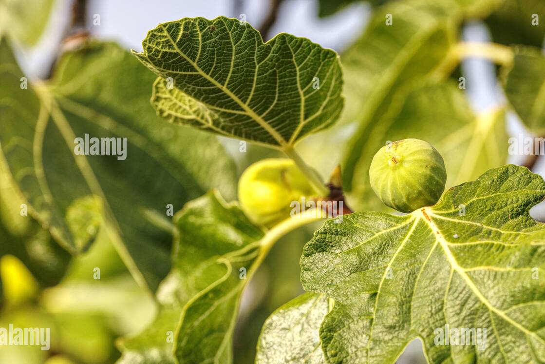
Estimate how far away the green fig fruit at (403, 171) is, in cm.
85.2
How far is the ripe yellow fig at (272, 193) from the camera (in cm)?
91.4
